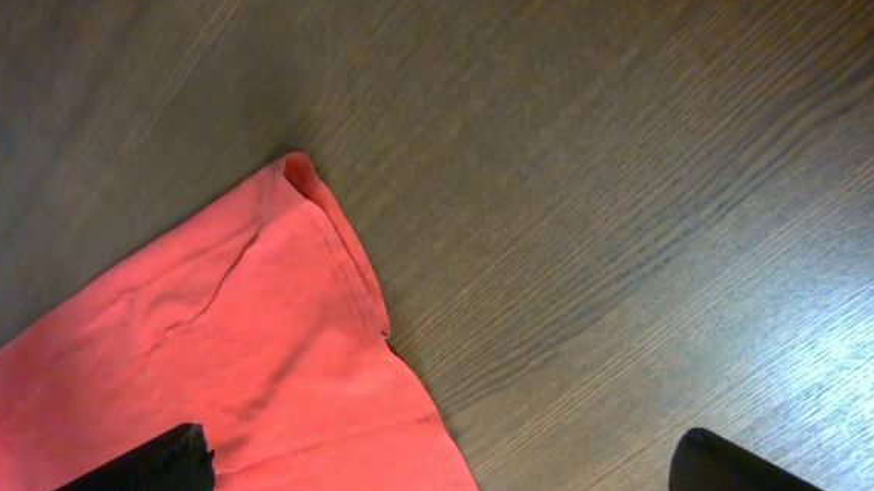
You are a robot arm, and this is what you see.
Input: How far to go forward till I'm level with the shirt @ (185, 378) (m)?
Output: 0.204
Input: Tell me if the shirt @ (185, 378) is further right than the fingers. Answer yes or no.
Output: No
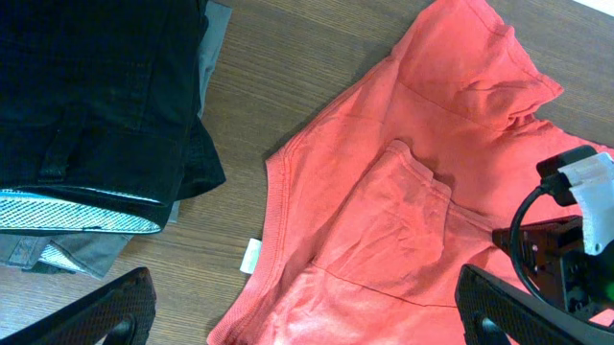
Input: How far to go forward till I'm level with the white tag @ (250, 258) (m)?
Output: 0.171
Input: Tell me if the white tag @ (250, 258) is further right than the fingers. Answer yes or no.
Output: No
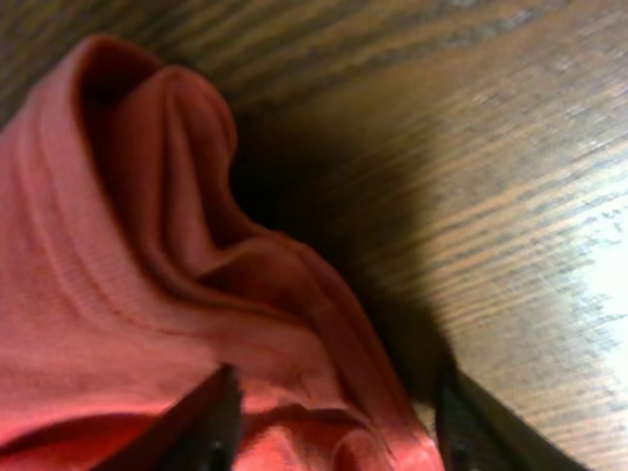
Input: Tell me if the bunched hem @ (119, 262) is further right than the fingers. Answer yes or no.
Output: No
